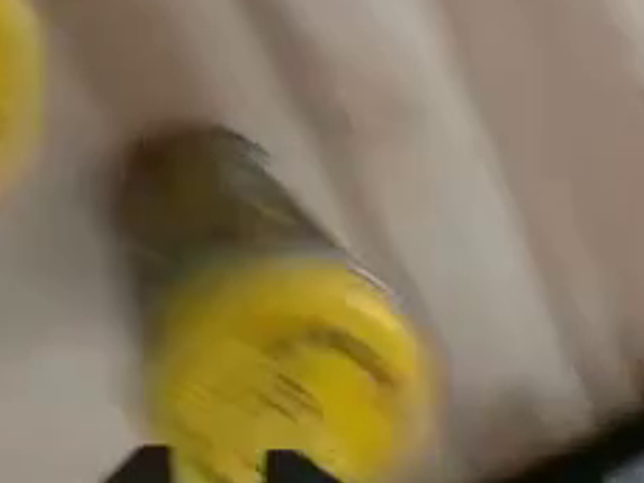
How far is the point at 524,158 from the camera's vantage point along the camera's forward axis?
0.28m

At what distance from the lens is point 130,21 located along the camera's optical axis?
23.1 centimetres

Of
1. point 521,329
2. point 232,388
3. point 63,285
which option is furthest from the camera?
point 521,329

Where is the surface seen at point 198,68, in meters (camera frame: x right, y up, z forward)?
(-0.033, 0.045, 0.240)

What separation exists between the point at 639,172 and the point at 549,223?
0.03 metres

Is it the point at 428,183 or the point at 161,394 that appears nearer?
the point at 161,394

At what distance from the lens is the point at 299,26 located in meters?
0.24

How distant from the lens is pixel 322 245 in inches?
6.47

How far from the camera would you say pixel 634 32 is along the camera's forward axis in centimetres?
27.1

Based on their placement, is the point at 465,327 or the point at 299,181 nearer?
the point at 299,181

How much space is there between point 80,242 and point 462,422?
0.14 m

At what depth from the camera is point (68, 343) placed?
25.6 centimetres

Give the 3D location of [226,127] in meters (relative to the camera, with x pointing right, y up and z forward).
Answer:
(-0.026, 0.030, 0.248)

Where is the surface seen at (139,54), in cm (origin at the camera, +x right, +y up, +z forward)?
(-4.7, 4.8, 23.4)

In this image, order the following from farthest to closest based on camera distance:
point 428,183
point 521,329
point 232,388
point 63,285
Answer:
point 521,329 → point 428,183 → point 63,285 → point 232,388

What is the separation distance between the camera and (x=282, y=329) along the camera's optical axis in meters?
0.15

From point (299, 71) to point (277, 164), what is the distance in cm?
2.5

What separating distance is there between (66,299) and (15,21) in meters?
0.14

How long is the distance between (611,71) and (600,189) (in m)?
0.03

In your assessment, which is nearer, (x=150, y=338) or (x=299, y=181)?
(x=150, y=338)

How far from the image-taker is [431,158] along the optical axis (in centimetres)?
26.8

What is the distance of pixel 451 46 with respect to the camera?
25.8 centimetres

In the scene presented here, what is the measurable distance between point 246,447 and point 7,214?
0.391 feet
